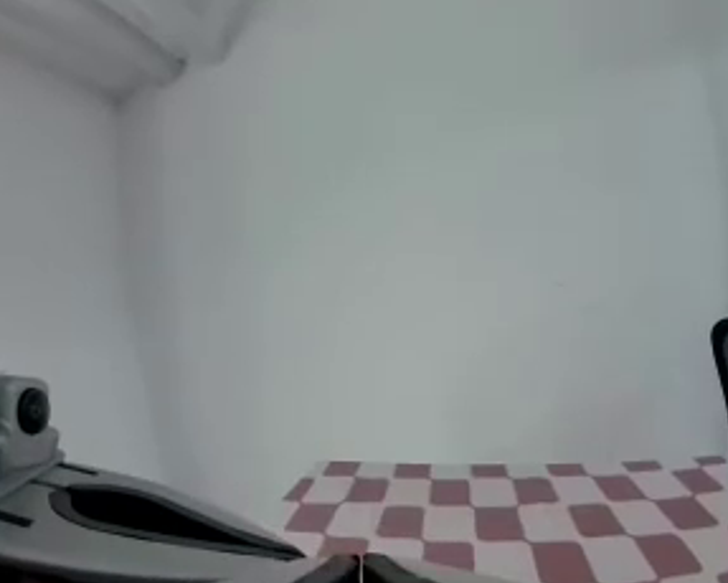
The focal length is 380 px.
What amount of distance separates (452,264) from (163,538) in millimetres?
1142

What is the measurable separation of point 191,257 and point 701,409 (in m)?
1.861

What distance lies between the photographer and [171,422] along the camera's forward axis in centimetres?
138.7

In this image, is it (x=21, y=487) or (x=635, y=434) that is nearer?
(x=21, y=487)

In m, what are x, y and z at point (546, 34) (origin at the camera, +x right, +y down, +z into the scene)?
(0.581, -0.854, 1.103)

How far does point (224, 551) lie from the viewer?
9.6cm

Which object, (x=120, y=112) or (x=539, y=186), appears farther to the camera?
(x=120, y=112)

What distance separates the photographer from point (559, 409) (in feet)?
3.630

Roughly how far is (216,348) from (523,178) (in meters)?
1.178

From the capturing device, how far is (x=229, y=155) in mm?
1309

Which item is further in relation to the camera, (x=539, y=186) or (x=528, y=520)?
(x=539, y=186)

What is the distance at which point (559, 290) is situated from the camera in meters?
1.113

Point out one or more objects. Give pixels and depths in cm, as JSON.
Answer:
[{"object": "checked cloth", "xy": [612, 525], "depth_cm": 39.8}]

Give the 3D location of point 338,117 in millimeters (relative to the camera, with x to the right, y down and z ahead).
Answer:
(-81, -570, 1232)

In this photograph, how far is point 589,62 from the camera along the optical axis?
1080 mm

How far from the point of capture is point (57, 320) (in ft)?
3.536

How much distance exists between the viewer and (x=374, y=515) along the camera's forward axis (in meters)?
0.503

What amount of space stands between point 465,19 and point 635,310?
3.536 ft
